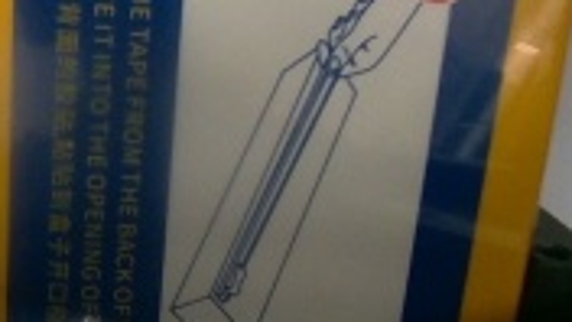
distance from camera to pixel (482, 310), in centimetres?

8 centimetres

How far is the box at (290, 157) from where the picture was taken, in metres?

0.07 metres

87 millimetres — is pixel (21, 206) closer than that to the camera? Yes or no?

yes

